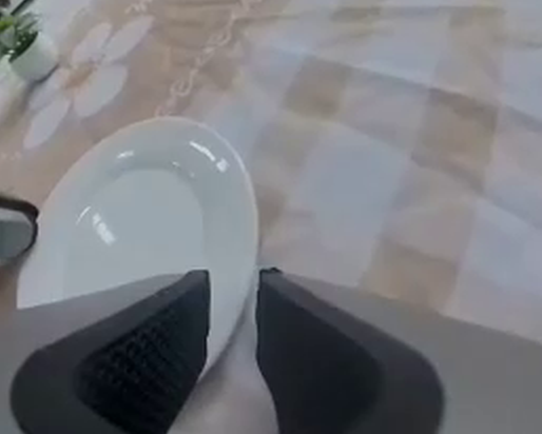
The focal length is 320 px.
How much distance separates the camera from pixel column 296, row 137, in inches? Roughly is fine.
Its depth is about 6 inches.
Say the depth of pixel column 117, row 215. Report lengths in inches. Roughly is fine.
Close to 6 inches.
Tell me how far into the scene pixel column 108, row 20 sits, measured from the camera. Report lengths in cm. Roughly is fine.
Looks like 30 centimetres.
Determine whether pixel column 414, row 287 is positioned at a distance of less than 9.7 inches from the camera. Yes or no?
yes
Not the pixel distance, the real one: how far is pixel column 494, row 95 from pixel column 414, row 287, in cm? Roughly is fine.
Best guess: 9 centimetres.
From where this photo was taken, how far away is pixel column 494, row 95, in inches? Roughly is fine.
Looks like 5 inches.
